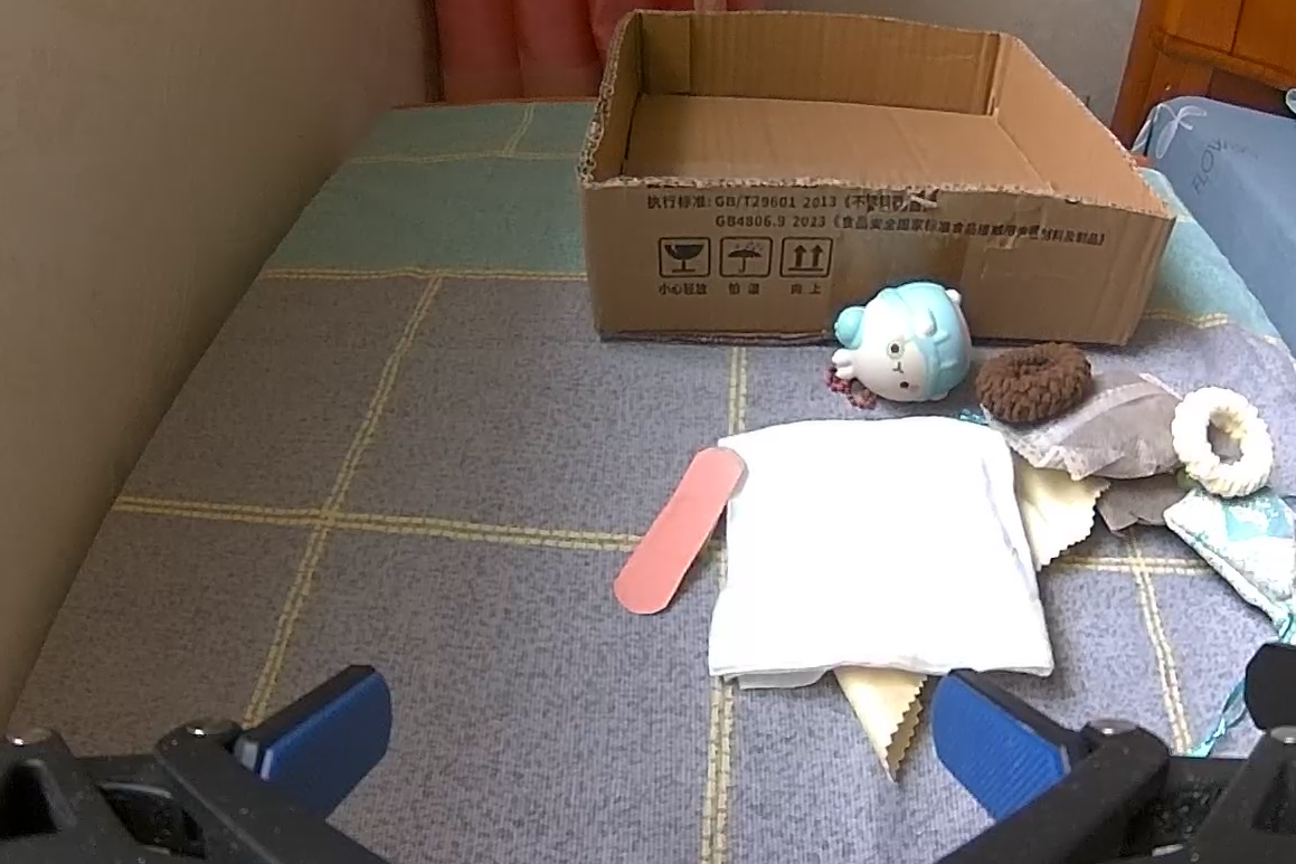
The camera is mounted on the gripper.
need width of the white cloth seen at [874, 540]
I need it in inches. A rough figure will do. 4 in
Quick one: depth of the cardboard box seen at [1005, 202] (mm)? 293 mm
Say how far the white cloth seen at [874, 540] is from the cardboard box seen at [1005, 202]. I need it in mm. 148 mm
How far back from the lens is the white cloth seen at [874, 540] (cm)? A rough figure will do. 26 cm
